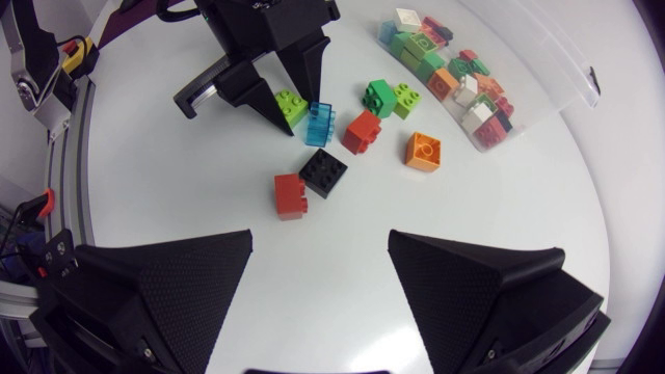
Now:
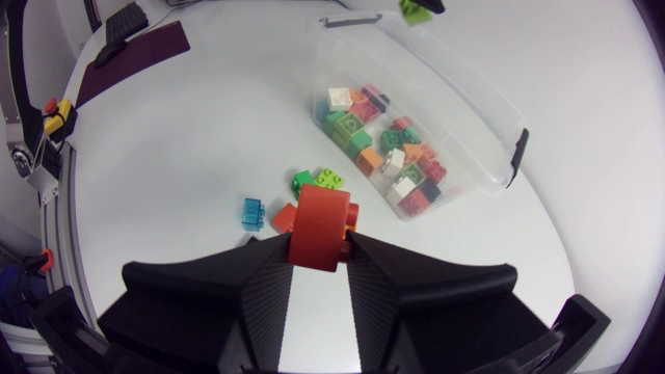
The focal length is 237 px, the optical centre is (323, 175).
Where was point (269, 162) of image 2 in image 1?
[333, 76]
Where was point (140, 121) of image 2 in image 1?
[175, 44]
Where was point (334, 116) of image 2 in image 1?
[403, 35]
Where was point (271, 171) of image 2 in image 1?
[337, 85]
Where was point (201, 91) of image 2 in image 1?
hidden
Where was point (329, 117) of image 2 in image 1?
[399, 36]
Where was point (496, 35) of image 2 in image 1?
out of view
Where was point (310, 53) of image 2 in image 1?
out of view
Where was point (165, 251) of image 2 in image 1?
[199, 175]
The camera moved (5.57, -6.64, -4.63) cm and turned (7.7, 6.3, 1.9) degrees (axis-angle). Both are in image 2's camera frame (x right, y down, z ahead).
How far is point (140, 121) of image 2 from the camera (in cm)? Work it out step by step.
Same point in image 1: (175, 44)
Lens distortion: too large to triangulate
Estimated depth ≈ 33.1 cm
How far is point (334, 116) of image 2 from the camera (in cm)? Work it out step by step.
Same point in image 1: (403, 35)
Lens distortion: too large to triangulate
Estimated depth ≈ 33.1 cm
